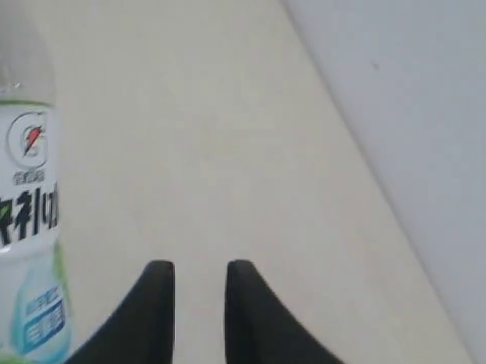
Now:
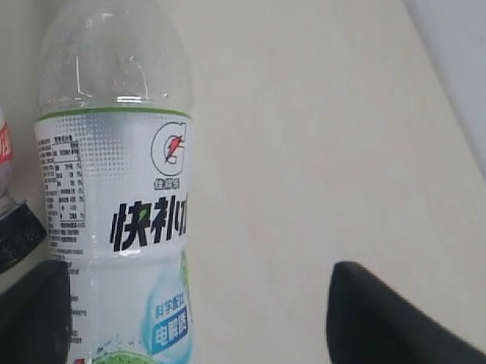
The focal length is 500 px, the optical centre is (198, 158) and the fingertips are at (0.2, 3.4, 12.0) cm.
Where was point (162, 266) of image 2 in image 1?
[31, 262]
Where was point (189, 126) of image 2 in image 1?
[50, 115]
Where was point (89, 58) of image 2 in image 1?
out of view
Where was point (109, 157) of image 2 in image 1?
out of view
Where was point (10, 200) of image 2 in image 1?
out of view
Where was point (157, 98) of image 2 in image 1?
[9, 89]
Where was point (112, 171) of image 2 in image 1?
out of view
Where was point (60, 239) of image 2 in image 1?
out of view
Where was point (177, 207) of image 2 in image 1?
[44, 200]
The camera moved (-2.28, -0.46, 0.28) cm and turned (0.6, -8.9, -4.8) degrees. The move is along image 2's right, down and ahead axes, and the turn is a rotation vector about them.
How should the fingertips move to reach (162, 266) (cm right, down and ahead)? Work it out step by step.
Match in image 1: (31, 262)
Lens distortion: small
With the camera's turn undone = (31, 262) rotated by (-0.6, 8.9, 4.8) degrees = (105, 253)
Disparity in x = 105 - 162 = -57 px
Pixels from centre = 105 - 198 = -93 px
Depth = (focal length * move right - pixels from centre * move ahead) / disparity = (500 * (-2.28) - (-93) * 0.28) / (-57) = (-1140 - (-26.04)) / (-57) = -1113.96 / (-57) = 19.5 cm
Right of the camera = (x - centre x) * depth / focal length = (162 - 198) * 19.5 / 500 = -1.4 cm
Down from the camera = (y - centre y) * depth / focal length = (266 - 158) * 19.5 / 500 = 4.2 cm
From the fingertips = (right, down, depth) - fingertips = (-1.4, 4.2, 19.5) - (0.2, 3.4, 12.0) = (-1.6, 0.8, 7.5) cm
If I closed now, would that point be between the fingertips? no
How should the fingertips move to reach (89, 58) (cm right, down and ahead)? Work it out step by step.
Match in image 1: out of view, so can't triangulate
Estimated depth ~ 20.8 cm
Right of the camera = (x - centre x) * depth / focal length = (89 - 198) * 20.8 / 500 = -4.5 cm
Down from the camera = (y - centre y) * depth / focal length = (58 - 158) * 20.8 / 500 = -4.2 cm
From the fingertips = (right, down, depth) - fingertips = (-4.5, -4.2, 20.8) - (0.2, 3.4, 12.0) = (-4.7, -7.6, 8.8) cm
If I closed now, would that point be between the fingertips? no
